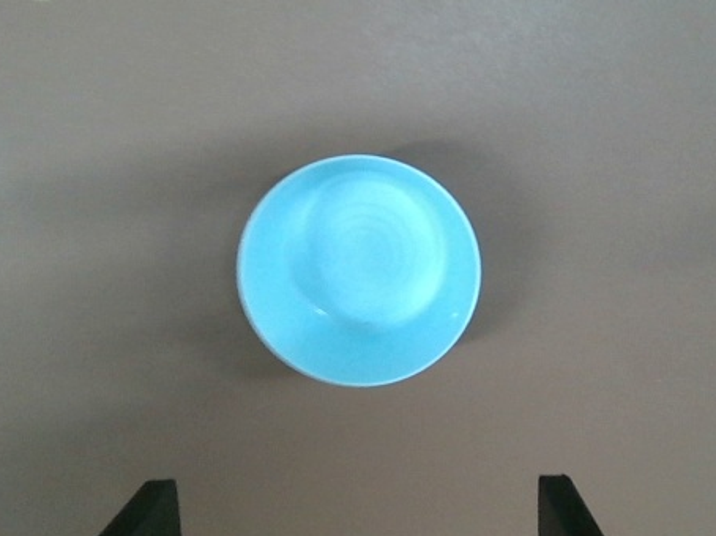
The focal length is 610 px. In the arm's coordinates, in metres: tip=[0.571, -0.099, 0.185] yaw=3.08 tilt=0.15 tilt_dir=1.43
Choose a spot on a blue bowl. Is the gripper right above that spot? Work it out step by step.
Blue bowl: at (358, 253)
Spot straight below the gripper: (381, 281)
Offset right in the image: about -0.012 m
Offset up in the image: about 0.017 m
Image right, in the arm's axes = (cos(yaw), sin(yaw)) = (cos(3.08), sin(3.08)) = (-0.998, 0.062)
Image up, in the arm's axes = (-sin(yaw), cos(yaw)) = (-0.062, -0.998)
Move = offset right * image right + offset up * image up = -0.012 * (-0.998, 0.062) + 0.017 * (-0.062, -0.998) = (0.011, -0.018) m
Goal = tip + move = (0.571, -0.099) + (0.011, -0.018) = (0.582, -0.117) m
Distance to move = sqrt(0.011^2 + (-0.018)^2) = 0.021 m
Lined up (within 0.02 m)? 0.021 >= 0.02, so no
